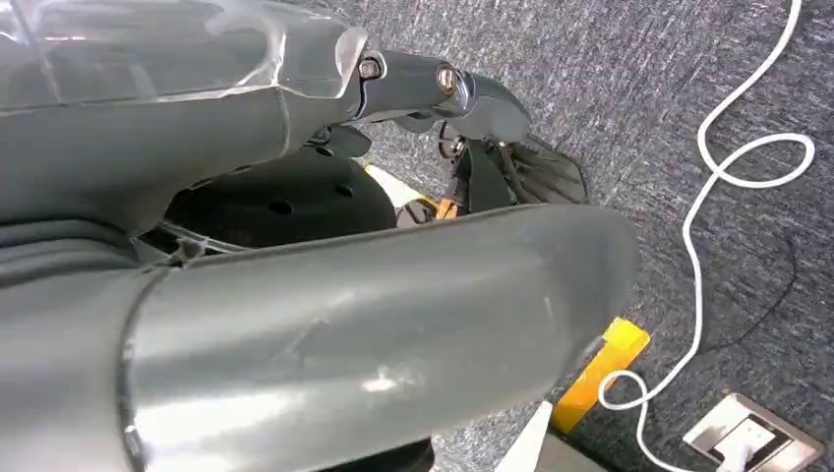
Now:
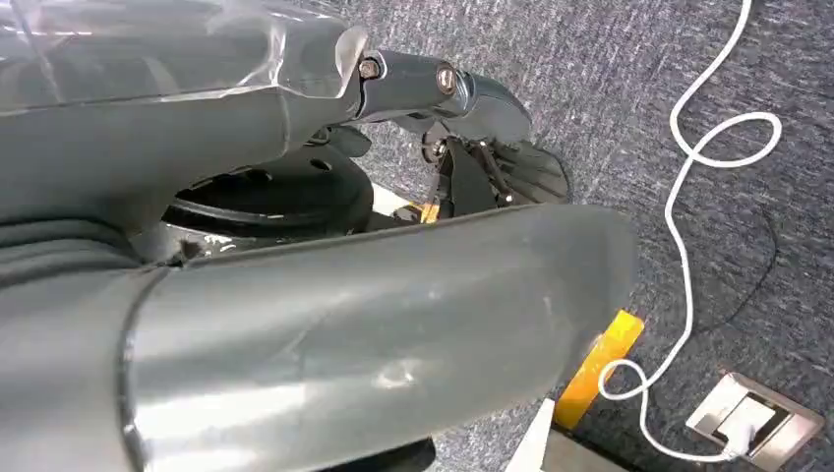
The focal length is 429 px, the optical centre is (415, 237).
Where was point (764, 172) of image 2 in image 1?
[791, 196]
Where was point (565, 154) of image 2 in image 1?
[584, 161]
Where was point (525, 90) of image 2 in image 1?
[550, 92]
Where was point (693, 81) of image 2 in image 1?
[727, 95]
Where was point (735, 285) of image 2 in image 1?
[747, 307]
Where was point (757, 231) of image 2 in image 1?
[777, 255]
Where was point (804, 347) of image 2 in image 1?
[811, 375]
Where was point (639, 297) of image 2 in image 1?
[648, 310]
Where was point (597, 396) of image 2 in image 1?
[596, 404]
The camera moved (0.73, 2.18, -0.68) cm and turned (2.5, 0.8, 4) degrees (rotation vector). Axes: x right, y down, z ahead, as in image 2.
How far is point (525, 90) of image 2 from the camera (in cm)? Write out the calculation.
Match in image 1: (550, 92)
Lens distortion: small
With the camera's turn undone = (550, 92) rotated by (-2.5, -0.8, -4) degrees = (532, 104)
Parallax in y = 104 − 90 = 14 px
Pixels from centre = 104 − 237 = -133 px
Depth = (focal length × move down − pixels from centre × move ahead) ÷ parallax = (429 × 2.18 − (-133) × (-0.68)) ÷ 14 = (935.22 − 90.44) ÷ 14 = 844.78 ÷ 14 = 60.3 cm
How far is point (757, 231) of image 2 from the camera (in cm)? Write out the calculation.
Match in image 1: (777, 255)
Lens distortion: small
With the camera's turn undone = (777, 255) rotated by (-2.5, -0.8, -4) degrees = (768, 249)
Parallax in y = 249 − 231 = 18 px
Pixels from centre = 249 − 237 = 12 px
Depth = (focal length × move down − pixels from centre × move ahead) ÷ parallax = (429 × 2.18 − 12 × (-0.68)) ÷ 18 = (935.22 − (-8.16)) ÷ 18 = 943.38 ÷ 18 = 52.4 cm
